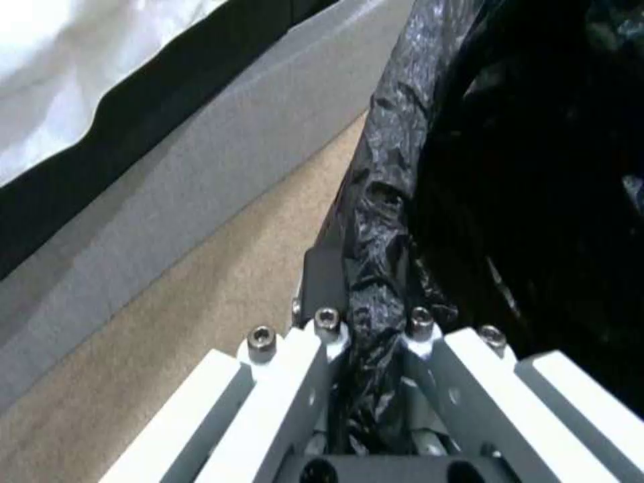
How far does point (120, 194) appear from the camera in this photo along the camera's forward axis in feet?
1.258

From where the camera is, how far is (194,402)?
2.75 inches

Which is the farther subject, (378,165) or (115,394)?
(115,394)

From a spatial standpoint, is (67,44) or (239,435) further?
(67,44)

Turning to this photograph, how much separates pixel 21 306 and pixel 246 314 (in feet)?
0.833

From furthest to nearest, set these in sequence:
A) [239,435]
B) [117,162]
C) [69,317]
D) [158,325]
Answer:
[158,325] > [69,317] > [117,162] > [239,435]

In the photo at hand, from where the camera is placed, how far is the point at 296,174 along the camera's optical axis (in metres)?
0.616

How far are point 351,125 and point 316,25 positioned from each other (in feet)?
0.629

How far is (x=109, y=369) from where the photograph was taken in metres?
0.438

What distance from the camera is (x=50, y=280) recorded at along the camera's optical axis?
368 millimetres

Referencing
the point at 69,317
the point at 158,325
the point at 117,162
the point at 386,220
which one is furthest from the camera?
the point at 158,325

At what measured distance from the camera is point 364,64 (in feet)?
2.078

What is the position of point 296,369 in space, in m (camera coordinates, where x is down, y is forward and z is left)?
(0.023, 0.078, 0.006)

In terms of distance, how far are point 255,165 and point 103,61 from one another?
291mm

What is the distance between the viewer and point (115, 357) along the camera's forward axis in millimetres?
445

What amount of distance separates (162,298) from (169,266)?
0.124 feet

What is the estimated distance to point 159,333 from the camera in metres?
0.464

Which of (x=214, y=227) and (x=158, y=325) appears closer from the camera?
(x=158, y=325)

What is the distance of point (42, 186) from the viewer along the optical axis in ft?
0.925

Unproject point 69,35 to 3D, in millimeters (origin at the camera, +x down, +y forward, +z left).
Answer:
(-100, 212, 165)

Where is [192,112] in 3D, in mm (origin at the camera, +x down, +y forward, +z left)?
(-120, 408, 161)

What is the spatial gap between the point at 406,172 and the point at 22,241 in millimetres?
344

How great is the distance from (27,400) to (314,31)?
55.7 cm
